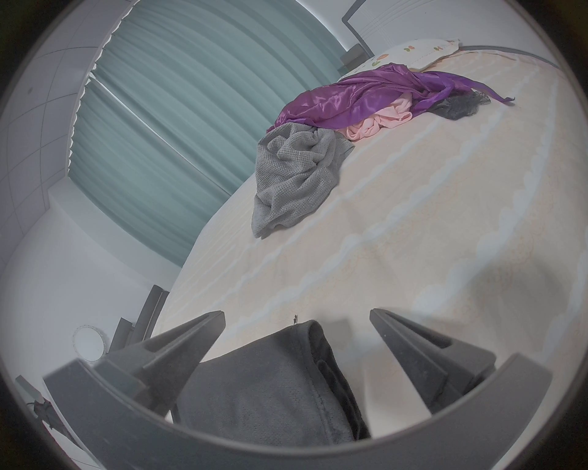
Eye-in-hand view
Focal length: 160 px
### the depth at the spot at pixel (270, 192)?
22.2 cm

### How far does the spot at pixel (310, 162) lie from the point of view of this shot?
20.6 cm

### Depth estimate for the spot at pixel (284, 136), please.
22.7 cm

